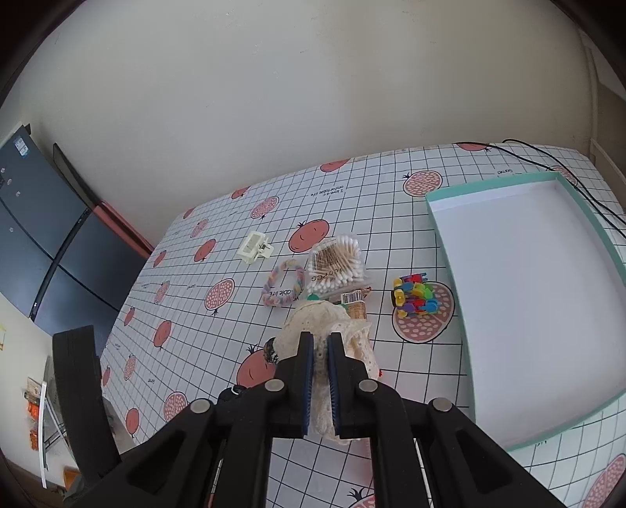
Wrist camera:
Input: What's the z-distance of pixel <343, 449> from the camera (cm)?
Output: Roughly 17.9 cm
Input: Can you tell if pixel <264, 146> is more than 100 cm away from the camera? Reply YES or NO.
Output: NO
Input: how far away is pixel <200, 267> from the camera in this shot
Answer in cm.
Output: Roughly 48.3 cm
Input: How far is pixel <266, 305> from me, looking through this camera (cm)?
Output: Roughly 30.9 cm
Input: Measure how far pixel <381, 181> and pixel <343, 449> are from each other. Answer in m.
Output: Roughly 0.382 m
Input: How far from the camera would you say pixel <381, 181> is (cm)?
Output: Roughly 37.2 cm
